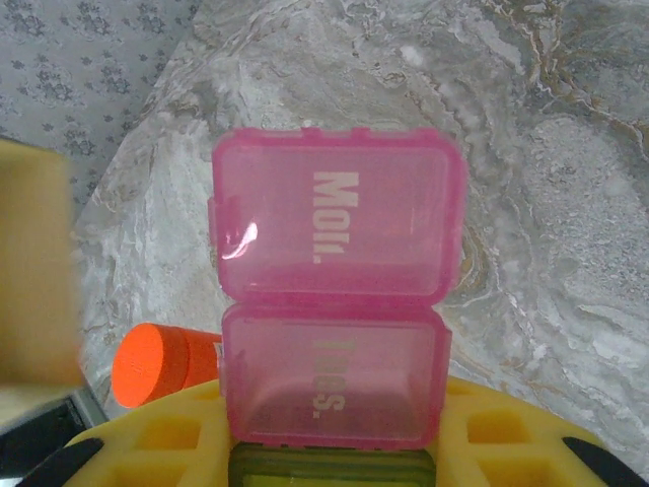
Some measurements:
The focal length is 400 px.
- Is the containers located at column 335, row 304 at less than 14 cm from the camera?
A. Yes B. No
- A
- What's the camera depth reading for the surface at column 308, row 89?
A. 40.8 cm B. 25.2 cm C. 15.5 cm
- A
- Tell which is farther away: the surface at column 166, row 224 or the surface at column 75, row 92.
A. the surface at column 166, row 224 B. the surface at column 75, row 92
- B
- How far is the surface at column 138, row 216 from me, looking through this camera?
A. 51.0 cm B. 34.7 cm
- A
